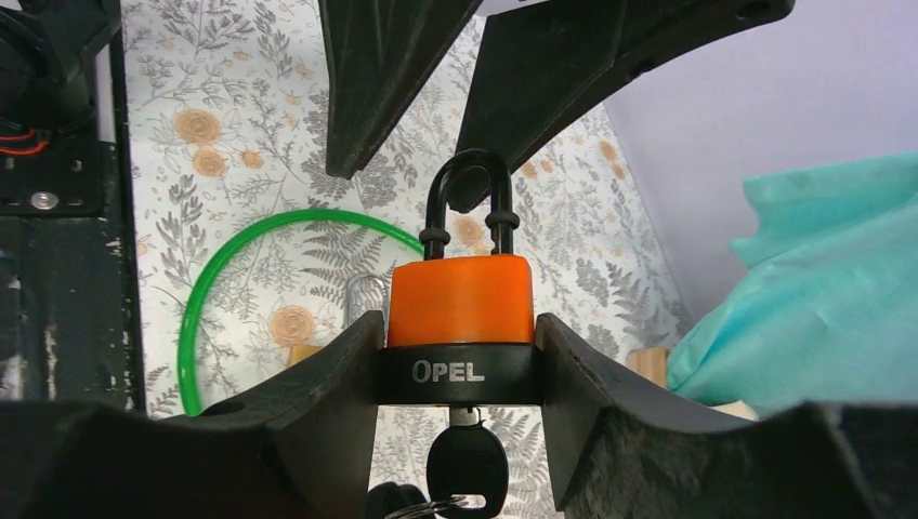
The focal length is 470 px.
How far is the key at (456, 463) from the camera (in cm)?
12.5
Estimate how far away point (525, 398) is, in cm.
12.1
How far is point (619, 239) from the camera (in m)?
0.71
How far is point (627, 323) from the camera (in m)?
0.65
